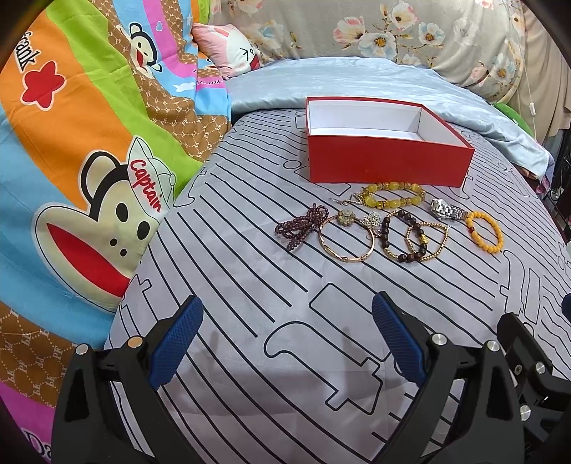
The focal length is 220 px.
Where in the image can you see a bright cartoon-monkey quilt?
(71, 178)

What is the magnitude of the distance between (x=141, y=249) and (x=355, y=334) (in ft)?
0.819

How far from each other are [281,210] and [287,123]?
0.260 metres

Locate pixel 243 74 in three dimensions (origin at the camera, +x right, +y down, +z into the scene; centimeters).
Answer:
(-20.2, -75.5, 84.0)

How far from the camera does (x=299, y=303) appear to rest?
0.171 m

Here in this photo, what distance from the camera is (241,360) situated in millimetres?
142

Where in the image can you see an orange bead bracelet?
(485,232)

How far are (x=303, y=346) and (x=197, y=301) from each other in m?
0.086

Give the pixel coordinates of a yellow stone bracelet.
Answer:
(394,196)

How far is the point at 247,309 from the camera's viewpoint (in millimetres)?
172

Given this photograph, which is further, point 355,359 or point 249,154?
point 249,154

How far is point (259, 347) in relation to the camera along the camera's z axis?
149 mm

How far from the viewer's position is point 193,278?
7.71 inches

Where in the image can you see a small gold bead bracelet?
(428, 239)

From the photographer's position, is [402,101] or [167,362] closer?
[167,362]

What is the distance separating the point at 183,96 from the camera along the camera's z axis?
418 millimetres

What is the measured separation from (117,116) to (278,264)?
28.7cm

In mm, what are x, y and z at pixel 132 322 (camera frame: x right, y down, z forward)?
(-149, 88, 162)

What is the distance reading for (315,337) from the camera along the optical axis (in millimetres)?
151

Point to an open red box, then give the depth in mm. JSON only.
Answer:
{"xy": [389, 162], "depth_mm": 235}

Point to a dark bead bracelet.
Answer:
(400, 239)

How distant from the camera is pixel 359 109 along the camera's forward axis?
345mm

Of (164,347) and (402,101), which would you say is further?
(402,101)
